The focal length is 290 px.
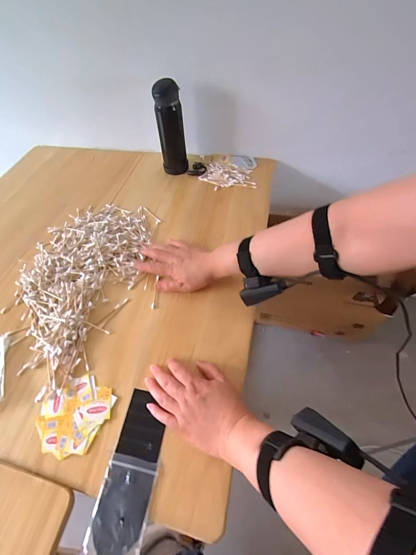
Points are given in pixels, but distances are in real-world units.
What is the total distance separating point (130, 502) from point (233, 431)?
0.502ft

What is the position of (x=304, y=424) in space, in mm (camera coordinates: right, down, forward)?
(105, 162, 339)

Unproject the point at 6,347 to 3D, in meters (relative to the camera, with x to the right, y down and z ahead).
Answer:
(-0.348, 0.118, 0.479)

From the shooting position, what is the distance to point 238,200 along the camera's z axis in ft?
2.273

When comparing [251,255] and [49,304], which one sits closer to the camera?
[251,255]

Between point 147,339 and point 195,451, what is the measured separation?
7.11 inches

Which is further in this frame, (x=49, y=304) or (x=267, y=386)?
(x=267, y=386)

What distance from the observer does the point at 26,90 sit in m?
0.831

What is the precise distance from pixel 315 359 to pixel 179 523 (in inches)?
29.88

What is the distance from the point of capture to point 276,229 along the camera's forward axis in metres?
0.434

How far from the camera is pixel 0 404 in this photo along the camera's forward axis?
1.401 ft

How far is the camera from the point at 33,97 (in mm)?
852

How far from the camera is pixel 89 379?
0.448 m

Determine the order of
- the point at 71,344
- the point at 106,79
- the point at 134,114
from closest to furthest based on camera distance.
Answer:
1. the point at 71,344
2. the point at 106,79
3. the point at 134,114

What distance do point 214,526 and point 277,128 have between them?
806 millimetres

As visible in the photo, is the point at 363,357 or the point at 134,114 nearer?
the point at 134,114

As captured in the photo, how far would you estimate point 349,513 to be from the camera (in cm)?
22.0

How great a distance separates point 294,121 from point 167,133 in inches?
12.20

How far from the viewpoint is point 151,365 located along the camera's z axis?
1.480ft

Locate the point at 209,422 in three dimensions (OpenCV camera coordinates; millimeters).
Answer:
(0, 183, 381)

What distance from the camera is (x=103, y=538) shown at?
1.126ft

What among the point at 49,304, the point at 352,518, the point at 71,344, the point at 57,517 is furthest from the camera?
the point at 49,304

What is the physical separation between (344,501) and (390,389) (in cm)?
83.7
